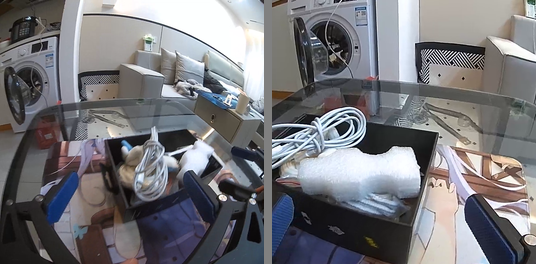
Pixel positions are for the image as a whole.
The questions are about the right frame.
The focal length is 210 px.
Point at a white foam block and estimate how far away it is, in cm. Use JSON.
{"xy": [362, 175], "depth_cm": 14.6}
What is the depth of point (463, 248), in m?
0.174
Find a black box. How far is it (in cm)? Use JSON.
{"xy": [370, 238], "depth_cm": 15.1}
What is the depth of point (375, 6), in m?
0.977
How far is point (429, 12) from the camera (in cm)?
133.7
